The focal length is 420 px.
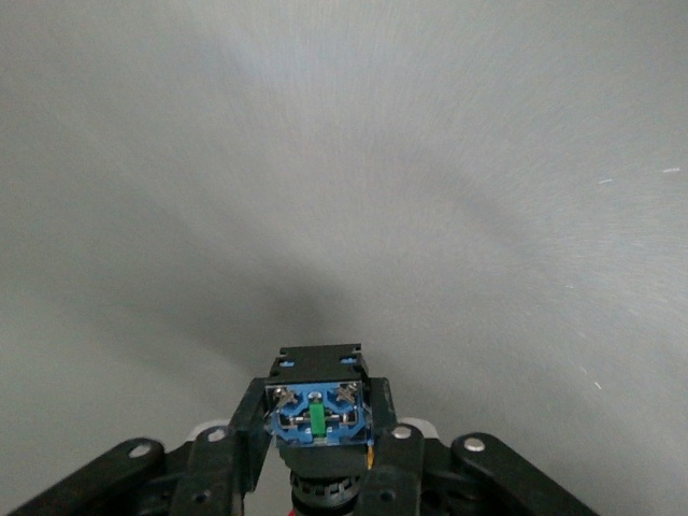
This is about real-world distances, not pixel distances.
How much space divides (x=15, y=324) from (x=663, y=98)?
31.1 cm

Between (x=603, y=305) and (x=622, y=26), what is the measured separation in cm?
11.1

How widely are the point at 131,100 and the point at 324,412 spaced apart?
0.15 m

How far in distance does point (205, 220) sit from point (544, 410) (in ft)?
0.59

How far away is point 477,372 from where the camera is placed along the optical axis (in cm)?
19.4

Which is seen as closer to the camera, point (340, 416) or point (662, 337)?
point (340, 416)

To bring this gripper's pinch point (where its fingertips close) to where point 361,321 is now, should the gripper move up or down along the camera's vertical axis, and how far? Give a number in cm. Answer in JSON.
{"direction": "up", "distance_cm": 3.5}

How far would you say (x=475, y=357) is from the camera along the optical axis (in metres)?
0.19

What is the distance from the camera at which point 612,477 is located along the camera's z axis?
201 mm

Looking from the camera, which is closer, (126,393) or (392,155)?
(392,155)

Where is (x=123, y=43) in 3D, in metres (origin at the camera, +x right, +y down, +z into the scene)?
(-0.094, -0.092, 0.173)

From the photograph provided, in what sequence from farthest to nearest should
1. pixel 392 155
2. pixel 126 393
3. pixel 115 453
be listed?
pixel 126 393 > pixel 392 155 > pixel 115 453

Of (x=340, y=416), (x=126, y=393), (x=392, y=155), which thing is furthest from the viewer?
(x=126, y=393)

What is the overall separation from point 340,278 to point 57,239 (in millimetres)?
137

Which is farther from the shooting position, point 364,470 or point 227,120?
point 227,120

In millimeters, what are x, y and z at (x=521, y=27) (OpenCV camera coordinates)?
(67, -90, 159)

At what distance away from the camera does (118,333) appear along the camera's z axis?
0.678ft

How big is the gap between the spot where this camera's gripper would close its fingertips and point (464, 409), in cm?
7.6

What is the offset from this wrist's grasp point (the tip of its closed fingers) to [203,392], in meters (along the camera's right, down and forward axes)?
(-0.062, 0.004, 0.046)

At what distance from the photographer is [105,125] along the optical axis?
7.18 inches

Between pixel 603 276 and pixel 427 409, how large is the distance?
0.10m

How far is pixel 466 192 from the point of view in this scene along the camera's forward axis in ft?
0.57

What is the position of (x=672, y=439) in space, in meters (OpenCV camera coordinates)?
(0.152, 0.082, 0.193)

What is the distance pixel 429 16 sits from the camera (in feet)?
0.53

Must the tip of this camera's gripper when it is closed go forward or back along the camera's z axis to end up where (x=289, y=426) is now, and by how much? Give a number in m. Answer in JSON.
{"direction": "back", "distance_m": 0.026}

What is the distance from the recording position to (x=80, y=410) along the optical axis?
0.721 ft

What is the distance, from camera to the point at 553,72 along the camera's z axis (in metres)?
0.16
